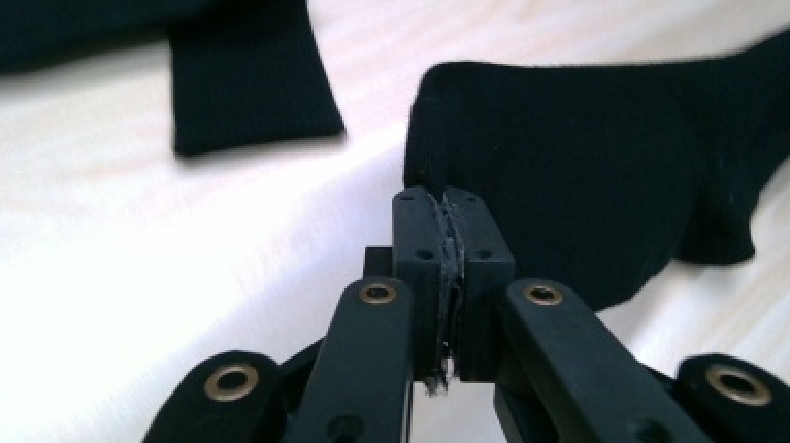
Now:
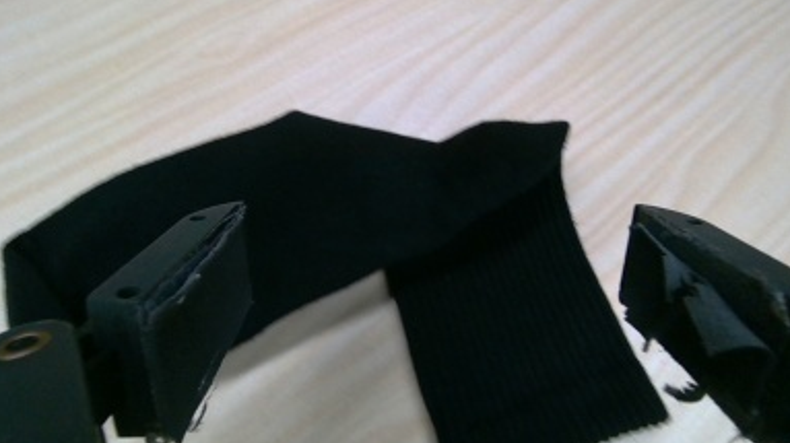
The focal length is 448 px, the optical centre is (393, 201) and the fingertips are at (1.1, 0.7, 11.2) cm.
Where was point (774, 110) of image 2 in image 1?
[493, 0]
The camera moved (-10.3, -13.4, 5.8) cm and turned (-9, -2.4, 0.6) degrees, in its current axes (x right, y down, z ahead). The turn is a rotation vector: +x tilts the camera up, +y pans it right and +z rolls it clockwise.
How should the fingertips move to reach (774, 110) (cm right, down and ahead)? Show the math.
In image 1: (493, 0)
Lens distortion: small
With the camera's turn undone = (493, 0) rotated by (9, 2.4, -0.6) degrees = (520, -96)
Parallax in x = 520 − 774 = -254 px
Pixels from centre = 520 − 393 = 127 px
Depth = (focal length × move right − pixels from centre × move ahead) ÷ parallax = (448 × (-10.3) − 127 × 5.8) ÷ (-254) = (-4614.4 − 736.6) ÷ (-254) = -5351 ÷ (-254) = 21.1 cm
Right of the camera ≈ 18.1 cm
Down from the camera ≈ -4.3 cm
Offset = (right, down, depth) − fingertips = (18.1, -4.3, 21.1) − (1.1, 0.7, 11.2) = (17.0, -5.0, 9.9) cm
Between the fingers? no
